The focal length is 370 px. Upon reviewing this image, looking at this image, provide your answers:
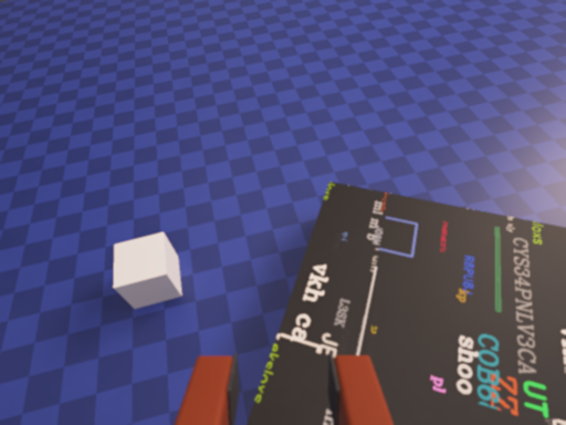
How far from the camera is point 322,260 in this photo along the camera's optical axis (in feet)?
0.66

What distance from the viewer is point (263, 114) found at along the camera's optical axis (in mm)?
334

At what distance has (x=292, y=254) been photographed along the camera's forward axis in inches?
9.55

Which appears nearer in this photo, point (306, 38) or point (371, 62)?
point (371, 62)

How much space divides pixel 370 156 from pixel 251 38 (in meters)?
0.23

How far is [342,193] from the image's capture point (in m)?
0.23

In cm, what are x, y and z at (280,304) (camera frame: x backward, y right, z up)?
(-22.1, -0.2, -5.6)

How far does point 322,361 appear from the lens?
169 mm

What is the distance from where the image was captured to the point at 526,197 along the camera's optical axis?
0.842 ft

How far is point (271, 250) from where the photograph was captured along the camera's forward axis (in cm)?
24.5

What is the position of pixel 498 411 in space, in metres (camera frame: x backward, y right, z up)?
(-0.152, 0.089, -0.083)

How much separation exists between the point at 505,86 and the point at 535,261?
21.1 cm

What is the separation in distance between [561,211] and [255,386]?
229 mm

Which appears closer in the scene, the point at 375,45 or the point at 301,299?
the point at 301,299

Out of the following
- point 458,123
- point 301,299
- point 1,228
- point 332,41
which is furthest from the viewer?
point 332,41

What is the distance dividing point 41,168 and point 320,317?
0.27 metres

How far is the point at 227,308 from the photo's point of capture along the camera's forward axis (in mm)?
223
